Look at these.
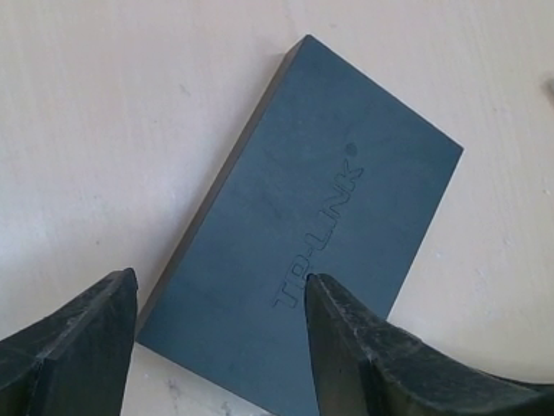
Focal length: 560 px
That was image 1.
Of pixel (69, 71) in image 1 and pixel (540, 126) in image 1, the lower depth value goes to pixel (69, 71) in image 1.
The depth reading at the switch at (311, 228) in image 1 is 0.250m.
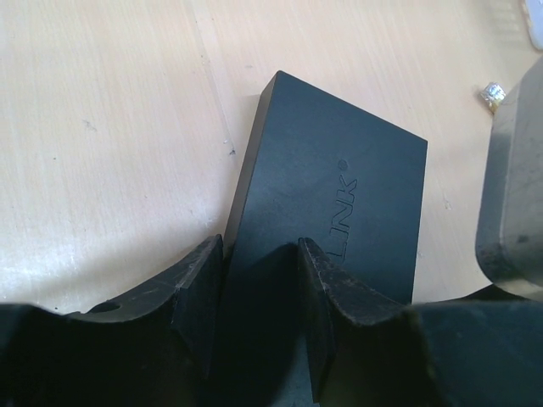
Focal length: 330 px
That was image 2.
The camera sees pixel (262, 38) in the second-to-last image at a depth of 0.278m.
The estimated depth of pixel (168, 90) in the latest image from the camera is 0.162m.
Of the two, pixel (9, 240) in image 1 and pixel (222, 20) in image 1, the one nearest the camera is pixel (9, 240) in image 1.
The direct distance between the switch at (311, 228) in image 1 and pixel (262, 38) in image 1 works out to 0.099m.
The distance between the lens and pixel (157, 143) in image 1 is 0.253m.
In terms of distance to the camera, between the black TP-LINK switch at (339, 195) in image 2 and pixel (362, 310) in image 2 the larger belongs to the black TP-LINK switch at (339, 195) in image 2.
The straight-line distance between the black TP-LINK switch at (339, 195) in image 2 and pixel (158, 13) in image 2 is 0.130m.
